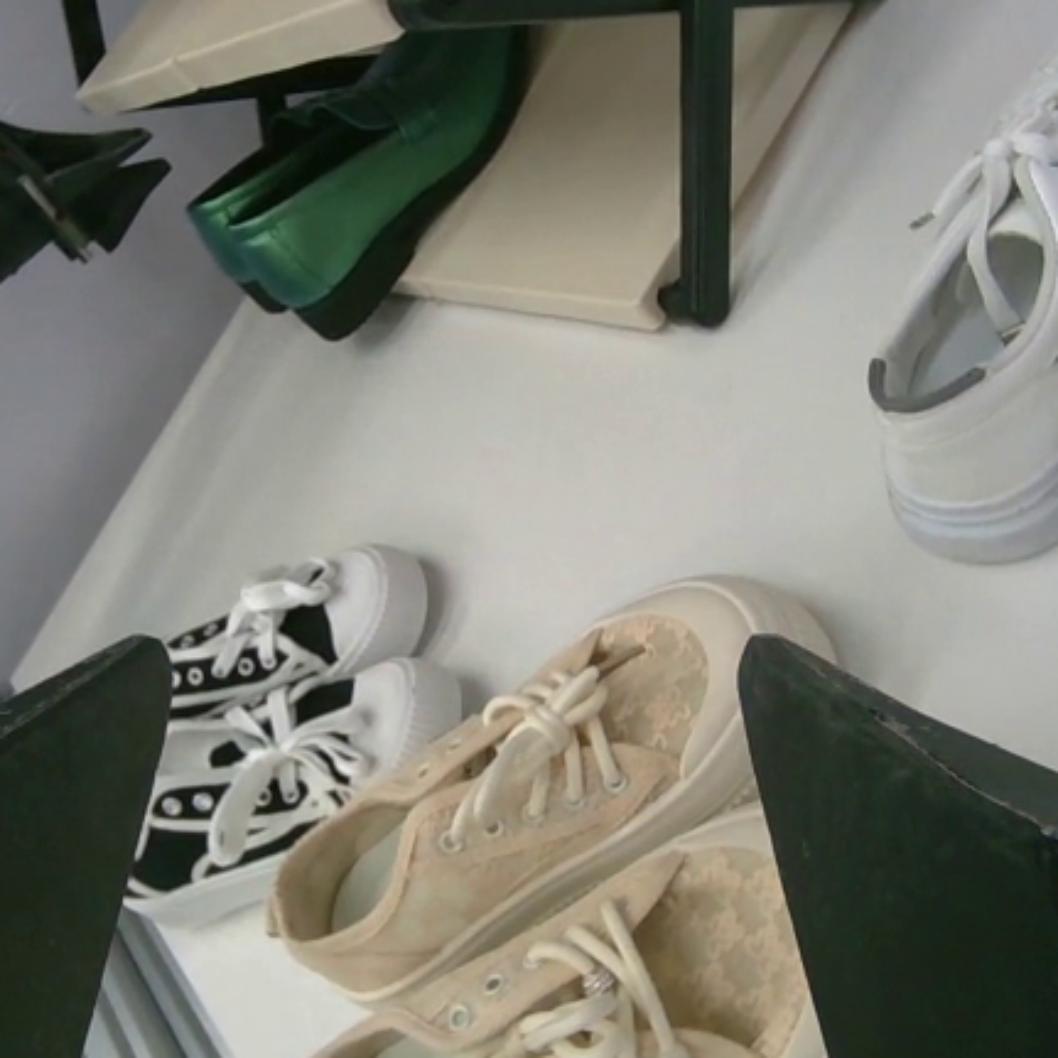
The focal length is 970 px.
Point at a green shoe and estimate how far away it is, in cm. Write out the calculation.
Pixel: (332, 231)
Endpoints: (312, 100), (449, 203)
Apparent size = √((449 − 312)² + (203 − 100)²) = 171 px
Physical size ≈ 12.2 cm
Depth = focal length × physical size / apparent size = 970 × 12.2 / 171 = 69.2 cm
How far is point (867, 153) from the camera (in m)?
0.481
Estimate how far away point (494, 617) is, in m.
0.505
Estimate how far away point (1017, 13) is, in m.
0.458
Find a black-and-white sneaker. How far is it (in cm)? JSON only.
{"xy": [332, 617], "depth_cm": 52.3}
